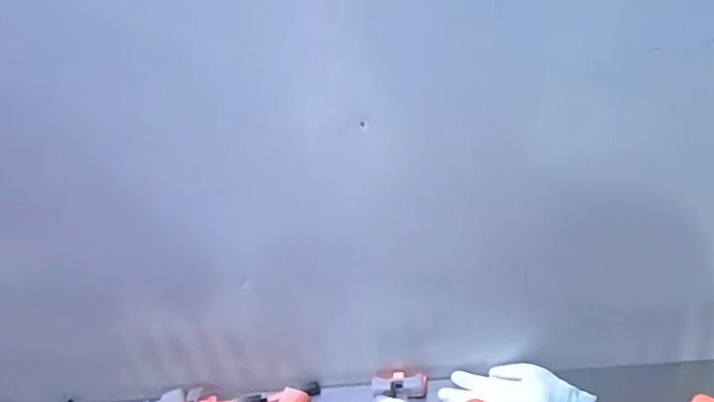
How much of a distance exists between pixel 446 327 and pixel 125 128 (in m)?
0.775

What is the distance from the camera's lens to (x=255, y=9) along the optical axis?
1416 mm

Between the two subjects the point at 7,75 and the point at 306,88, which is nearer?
the point at 7,75

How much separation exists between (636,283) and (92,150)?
3.379 feet

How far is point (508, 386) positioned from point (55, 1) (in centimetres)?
94.6

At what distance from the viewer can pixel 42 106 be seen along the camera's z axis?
1.100 meters

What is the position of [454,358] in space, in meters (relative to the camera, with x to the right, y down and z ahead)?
(0.162, 0.257, 0.922)

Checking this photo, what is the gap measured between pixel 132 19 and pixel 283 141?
44.2cm

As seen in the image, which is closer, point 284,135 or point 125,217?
point 125,217

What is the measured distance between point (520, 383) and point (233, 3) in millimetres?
1039

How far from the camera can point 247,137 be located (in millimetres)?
1445

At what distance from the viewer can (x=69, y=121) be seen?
3.804 feet

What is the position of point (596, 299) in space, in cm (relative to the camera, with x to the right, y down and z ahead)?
(38.1, 15.6, 86.4)

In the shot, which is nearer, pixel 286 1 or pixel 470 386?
pixel 470 386

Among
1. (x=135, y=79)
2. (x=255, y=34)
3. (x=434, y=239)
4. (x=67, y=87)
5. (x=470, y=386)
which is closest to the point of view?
(x=470, y=386)

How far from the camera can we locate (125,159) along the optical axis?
1.292 m

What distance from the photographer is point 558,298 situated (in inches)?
35.70

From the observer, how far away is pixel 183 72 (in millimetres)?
1316

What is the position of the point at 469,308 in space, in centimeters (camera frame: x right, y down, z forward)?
(19.0, 17.7, 93.2)

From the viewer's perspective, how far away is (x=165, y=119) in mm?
1324

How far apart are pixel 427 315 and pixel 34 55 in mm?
779

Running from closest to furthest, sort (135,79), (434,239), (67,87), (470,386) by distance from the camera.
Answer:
1. (470,386)
2. (434,239)
3. (67,87)
4. (135,79)

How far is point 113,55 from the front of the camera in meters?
1.180
